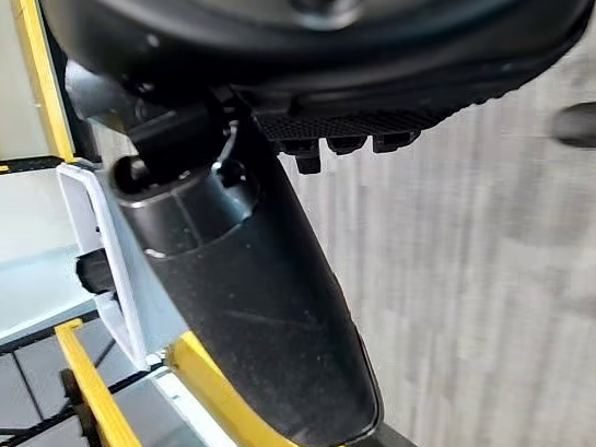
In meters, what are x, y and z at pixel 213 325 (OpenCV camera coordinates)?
(-0.020, 0.025, 0.081)

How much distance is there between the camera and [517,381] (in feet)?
2.13

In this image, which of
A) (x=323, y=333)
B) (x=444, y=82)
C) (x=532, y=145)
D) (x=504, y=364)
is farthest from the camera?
(x=504, y=364)

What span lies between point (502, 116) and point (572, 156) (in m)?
0.12

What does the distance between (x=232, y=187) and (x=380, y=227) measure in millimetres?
766

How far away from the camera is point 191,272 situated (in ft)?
0.24

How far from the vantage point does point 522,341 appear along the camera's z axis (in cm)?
62.0

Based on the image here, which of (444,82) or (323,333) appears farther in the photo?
(323,333)

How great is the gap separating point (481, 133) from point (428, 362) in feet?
1.79

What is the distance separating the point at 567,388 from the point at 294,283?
753 mm

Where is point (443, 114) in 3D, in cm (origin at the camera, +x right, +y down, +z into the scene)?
(3.3, -2.5, 7.5)

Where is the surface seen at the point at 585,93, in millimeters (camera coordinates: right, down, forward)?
(411, -186, 459)

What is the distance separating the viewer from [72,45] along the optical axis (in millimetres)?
53

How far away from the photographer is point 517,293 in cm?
60.4

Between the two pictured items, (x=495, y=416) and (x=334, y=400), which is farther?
(x=495, y=416)

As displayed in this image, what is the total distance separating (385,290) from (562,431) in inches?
16.73

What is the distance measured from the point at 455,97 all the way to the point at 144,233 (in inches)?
2.81

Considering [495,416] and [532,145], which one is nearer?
[532,145]

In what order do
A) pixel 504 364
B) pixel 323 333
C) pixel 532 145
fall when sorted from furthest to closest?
1. pixel 504 364
2. pixel 532 145
3. pixel 323 333

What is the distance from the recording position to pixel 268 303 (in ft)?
0.27

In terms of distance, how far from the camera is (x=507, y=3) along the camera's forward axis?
48 mm

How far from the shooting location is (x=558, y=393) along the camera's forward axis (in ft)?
1.96

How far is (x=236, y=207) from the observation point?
7.2 centimetres
